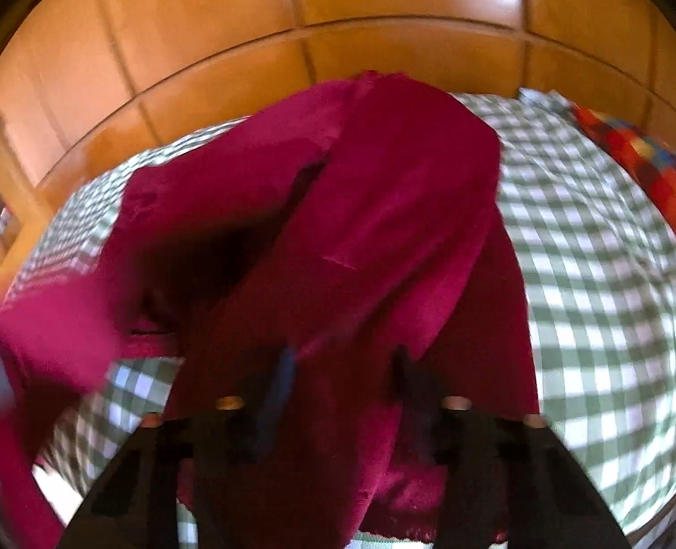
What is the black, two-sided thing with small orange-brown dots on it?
Your gripper
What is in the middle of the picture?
A piece of dark red cloth
Looking at this photo, what's the depth of pixel (244, 57)? Measure in meters.
0.374 m
Tell me how far into the scene pixel (190, 154) sits, measured from the camera. Measure in meters.
0.258 m
does the spot at (388, 217) sit further than 0.4 m away from the lens
no
is pixel (226, 413) behind pixel (536, 318) depth-wise
no
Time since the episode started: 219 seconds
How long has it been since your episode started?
219 seconds
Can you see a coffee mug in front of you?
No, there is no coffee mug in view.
